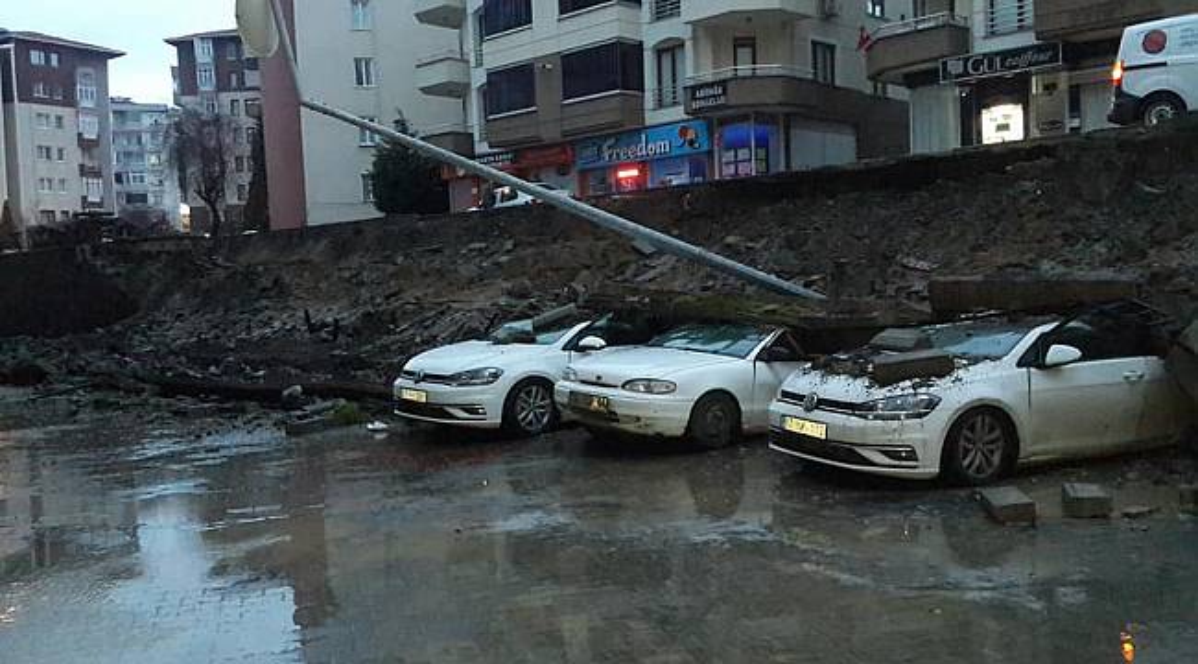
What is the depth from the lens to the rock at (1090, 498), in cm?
731.6
